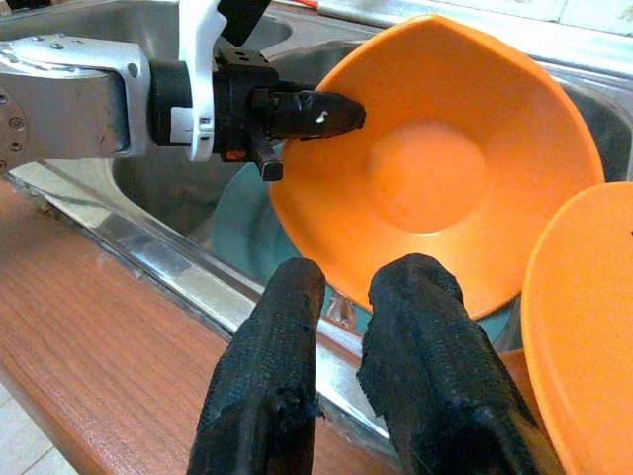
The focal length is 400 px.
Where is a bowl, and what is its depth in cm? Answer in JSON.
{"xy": [435, 168], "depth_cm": 29.1}
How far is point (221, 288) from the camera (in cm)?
19.2
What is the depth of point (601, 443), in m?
0.12
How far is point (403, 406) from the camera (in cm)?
6.9
